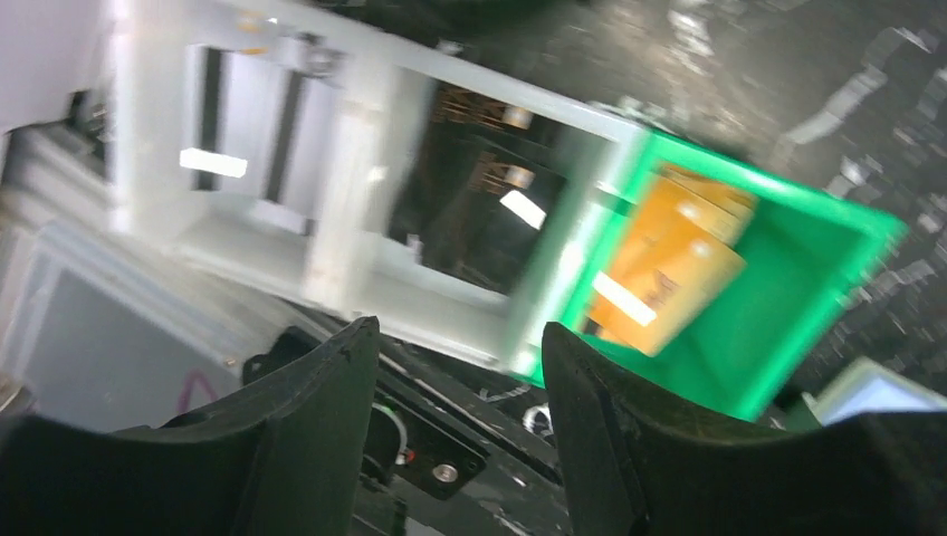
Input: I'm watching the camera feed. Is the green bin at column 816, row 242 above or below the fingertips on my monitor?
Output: Above
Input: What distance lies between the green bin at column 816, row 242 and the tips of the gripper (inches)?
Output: 7.8 inches
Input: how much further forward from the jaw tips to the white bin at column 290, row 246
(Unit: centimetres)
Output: 14.1 centimetres
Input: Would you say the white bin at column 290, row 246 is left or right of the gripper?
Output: Left
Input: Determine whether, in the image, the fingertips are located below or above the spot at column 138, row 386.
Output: Above
